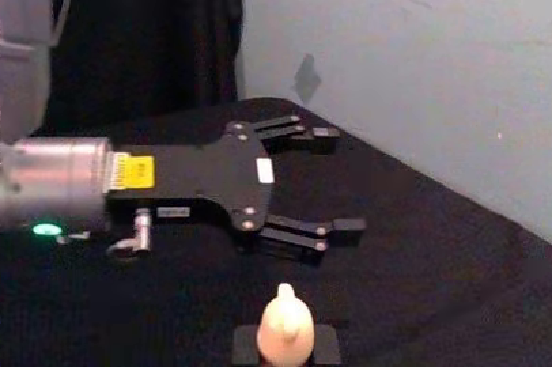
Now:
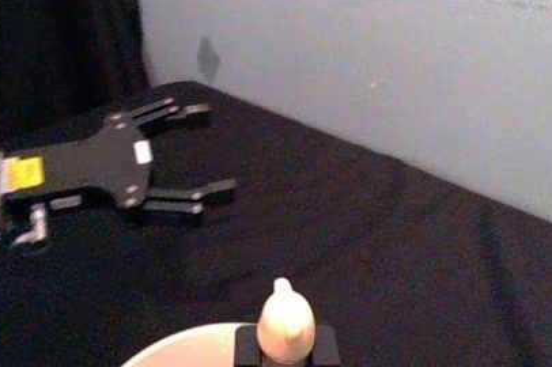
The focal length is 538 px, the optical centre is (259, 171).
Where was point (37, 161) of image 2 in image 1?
[149, 160]
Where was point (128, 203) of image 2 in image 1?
[245, 226]
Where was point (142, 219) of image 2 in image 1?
[252, 246]
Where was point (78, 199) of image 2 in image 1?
[186, 210]
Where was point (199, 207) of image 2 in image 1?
[323, 244]
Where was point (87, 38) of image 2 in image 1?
[184, 39]
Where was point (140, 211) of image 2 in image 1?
[255, 237]
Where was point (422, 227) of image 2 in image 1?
[546, 305]
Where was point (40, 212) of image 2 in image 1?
[145, 218]
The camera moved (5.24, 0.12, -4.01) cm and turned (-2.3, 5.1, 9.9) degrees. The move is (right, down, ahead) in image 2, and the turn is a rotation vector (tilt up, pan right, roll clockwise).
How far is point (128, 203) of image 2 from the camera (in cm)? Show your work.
Match in image 1: (245, 226)
Lens distortion: small
Without the rotation = (245, 226) rotated by (2.3, -5.1, -9.9) degrees = (205, 210)
Disparity in x = 205 - 128 = 77 px
Pixels from centre = 205 - 259 = -54 px
Depth = (focal length · move right - pixels from centre · move ahead) / disparity = (538 · 5.24 - (-54) · (-4.01)) / 77 = (2819.12 - 216.54) / 77 = 2602.58 / 77 = 33.8 cm
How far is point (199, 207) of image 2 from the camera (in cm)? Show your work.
Match in image 1: (323, 244)
Lens distortion: small
Without the rotation = (323, 244) rotated by (2.3, -5.1, -9.9) degrees = (284, 214)
Disparity in x = 284 - 199 = 85 px
Pixels from centre = 284 - 259 = 25 px
Depth = (focal length · move right - pixels from centre · move ahead) / disparity = (538 · 5.24 - 25 · (-4.01)) / 85 = (2819.12 - (-100.25)) / 85 = 2919.37 / 85 = 34.3 cm
